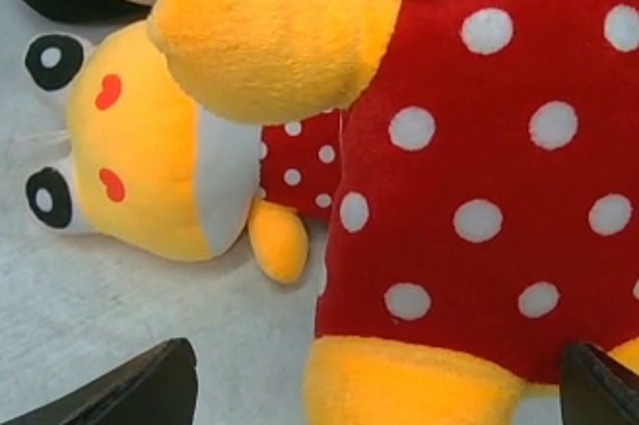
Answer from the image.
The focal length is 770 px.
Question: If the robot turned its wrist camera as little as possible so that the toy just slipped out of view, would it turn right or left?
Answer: right

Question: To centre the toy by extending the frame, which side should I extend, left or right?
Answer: left

